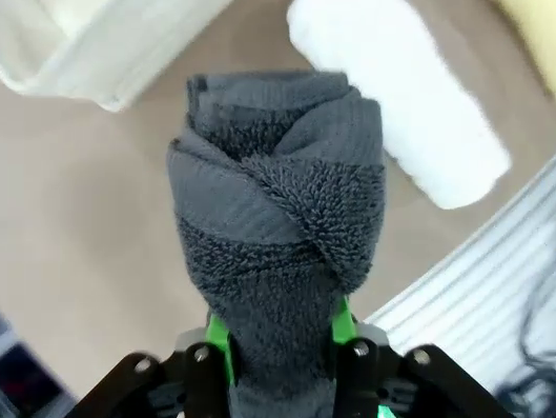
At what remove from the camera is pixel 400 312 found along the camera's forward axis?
0.511 meters

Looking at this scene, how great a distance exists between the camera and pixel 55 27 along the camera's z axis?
31.8cm

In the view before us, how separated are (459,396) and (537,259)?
21.16 inches

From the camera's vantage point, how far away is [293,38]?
28.0cm

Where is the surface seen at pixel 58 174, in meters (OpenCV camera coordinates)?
(-0.234, -0.036, 0.358)

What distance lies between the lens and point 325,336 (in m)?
0.117

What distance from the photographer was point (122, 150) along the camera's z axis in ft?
1.145

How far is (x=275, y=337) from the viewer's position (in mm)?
114

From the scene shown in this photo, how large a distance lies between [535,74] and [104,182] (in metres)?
0.456

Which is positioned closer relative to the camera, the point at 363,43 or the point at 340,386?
the point at 340,386

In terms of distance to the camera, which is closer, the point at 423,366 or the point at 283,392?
the point at 423,366

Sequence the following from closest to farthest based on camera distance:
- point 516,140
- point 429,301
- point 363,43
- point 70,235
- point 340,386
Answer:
point 340,386, point 363,43, point 516,140, point 70,235, point 429,301

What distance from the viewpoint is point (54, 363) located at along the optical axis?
40.4cm

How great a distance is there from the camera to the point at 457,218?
34.3 centimetres

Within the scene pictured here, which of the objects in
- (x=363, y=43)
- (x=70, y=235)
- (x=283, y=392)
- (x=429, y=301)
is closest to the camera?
(x=283, y=392)

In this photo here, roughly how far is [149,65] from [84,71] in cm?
8.1

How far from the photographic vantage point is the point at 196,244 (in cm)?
10.6

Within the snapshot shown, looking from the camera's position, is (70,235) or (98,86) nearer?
(98,86)

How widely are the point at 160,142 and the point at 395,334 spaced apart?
0.411 m

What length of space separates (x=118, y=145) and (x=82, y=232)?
4.02 inches

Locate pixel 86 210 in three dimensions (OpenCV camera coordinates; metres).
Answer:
(-0.199, 0.002, 0.363)

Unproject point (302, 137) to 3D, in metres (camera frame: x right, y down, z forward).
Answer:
(0.007, -0.019, 0.101)

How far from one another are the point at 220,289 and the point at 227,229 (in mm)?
19
